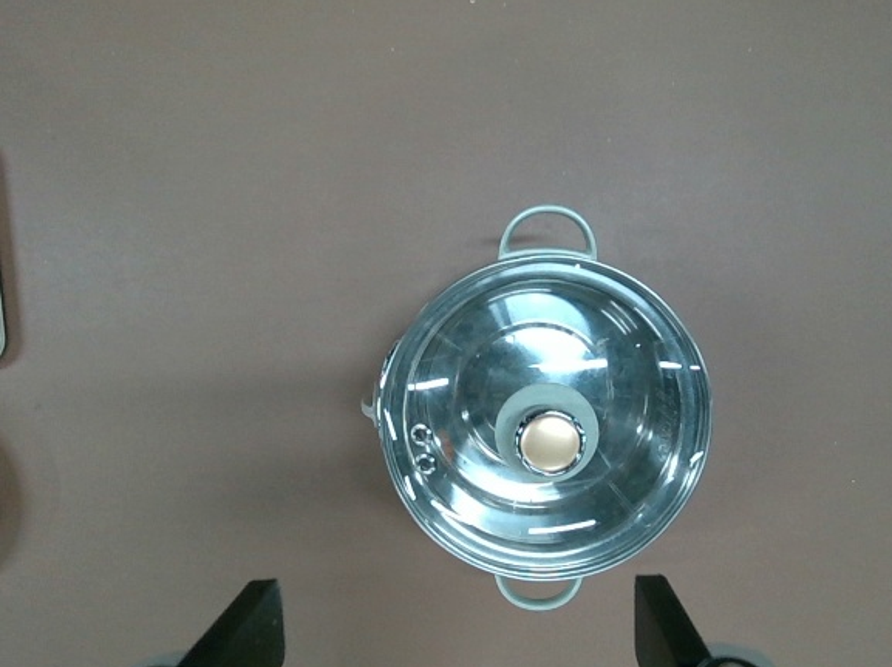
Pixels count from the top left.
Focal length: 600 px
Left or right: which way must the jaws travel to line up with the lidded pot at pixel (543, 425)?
Right
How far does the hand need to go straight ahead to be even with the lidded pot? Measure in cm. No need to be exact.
22 centimeters
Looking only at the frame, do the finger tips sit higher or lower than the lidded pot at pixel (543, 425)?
Lower
